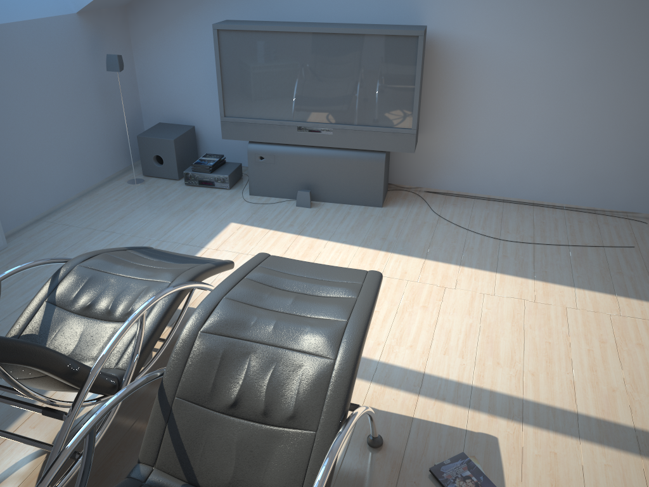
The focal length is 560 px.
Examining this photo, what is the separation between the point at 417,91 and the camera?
439cm

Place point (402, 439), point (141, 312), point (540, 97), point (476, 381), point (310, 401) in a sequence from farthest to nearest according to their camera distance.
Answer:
point (540, 97), point (476, 381), point (402, 439), point (141, 312), point (310, 401)

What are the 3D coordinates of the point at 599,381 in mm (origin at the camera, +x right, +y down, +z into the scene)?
(1431, 716, 2920)

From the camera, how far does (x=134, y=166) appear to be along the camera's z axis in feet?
18.9

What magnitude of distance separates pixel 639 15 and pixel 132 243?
4094 millimetres

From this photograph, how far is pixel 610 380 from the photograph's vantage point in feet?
9.59

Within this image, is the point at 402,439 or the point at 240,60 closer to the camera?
the point at 402,439

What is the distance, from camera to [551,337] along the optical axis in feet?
10.6

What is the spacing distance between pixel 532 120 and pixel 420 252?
154cm

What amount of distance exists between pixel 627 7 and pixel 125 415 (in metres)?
4.27

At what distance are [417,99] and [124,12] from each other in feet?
9.60

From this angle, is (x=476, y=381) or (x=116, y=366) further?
(x=476, y=381)

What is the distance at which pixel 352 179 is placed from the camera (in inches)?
189

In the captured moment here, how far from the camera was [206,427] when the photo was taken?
2024 mm

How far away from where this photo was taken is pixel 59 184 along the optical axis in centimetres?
480

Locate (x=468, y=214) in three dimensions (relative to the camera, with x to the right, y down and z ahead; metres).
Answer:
(1.21, -0.25, 4.75)

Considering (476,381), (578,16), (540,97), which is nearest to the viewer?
(476,381)

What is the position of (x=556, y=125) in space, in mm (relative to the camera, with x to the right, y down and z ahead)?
(1887, -958, 4578)

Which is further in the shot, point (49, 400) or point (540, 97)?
point (540, 97)

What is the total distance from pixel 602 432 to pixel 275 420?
1.61 meters

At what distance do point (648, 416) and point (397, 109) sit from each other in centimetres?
279

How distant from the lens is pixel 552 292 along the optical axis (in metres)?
3.67

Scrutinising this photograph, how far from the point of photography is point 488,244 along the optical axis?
4.26 m
